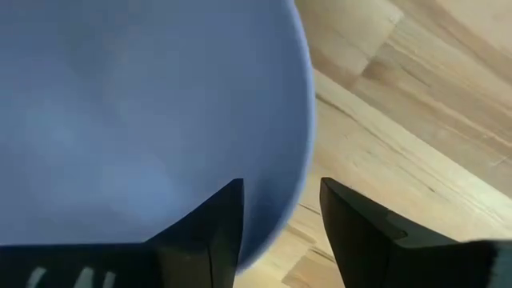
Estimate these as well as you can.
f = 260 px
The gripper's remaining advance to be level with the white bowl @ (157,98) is 5.9 centimetres.
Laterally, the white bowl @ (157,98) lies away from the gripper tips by 7.3 centimetres left.
